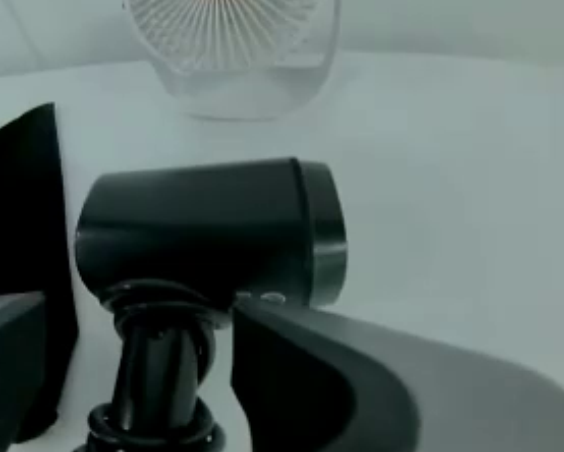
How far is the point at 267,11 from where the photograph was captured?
0.17 m

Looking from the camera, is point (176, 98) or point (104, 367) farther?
point (176, 98)

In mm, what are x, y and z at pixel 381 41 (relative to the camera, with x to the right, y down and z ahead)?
(155, -239, 403)

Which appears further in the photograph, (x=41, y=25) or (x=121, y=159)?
(x=41, y=25)

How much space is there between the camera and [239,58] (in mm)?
183

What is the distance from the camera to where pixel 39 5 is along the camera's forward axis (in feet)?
0.99

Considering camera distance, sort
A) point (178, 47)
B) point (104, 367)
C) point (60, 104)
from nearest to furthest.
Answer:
point (104, 367) < point (178, 47) < point (60, 104)

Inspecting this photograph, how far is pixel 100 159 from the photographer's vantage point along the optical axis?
0.24 meters

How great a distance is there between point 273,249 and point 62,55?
0.55 metres

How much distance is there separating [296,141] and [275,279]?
15.0 cm

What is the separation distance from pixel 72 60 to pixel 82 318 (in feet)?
1.59

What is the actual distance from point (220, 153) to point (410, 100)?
6.72 inches

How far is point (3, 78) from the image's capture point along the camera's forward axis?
1.213 ft

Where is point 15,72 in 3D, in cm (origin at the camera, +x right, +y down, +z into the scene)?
(-51.4, -29.7, 40.1)

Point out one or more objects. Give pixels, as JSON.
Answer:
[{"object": "handle", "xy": [153, 391]}]

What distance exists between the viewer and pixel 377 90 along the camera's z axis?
0.909 feet

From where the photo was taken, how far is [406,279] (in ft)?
0.62

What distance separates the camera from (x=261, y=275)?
0.394 ft
